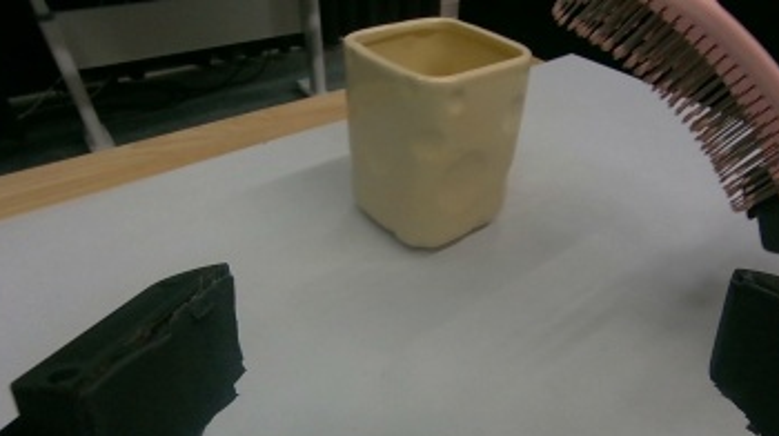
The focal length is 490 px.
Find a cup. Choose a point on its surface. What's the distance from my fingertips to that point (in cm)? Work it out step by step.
Where the fingertips would meet: at (470, 299), depth ≈ 11.4 cm
Cup: at (437, 199), depth ≈ 27.0 cm
Ahead = object depth − fingertip depth = 27.0 − 11.4 = 15.6 cm
Right of the fingertips ≈ -0.5 cm
Down from the fingertips ≈ -4.6 cm
Distance = √(ahead² + right² + down²) = √(15.6² + (-0.5)² + (-4.6)²) = 16.3 cm
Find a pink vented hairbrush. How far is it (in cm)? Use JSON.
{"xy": [679, 43], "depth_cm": 16.6}
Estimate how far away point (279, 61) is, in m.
2.05
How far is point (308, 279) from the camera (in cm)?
28.1
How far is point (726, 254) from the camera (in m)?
0.32
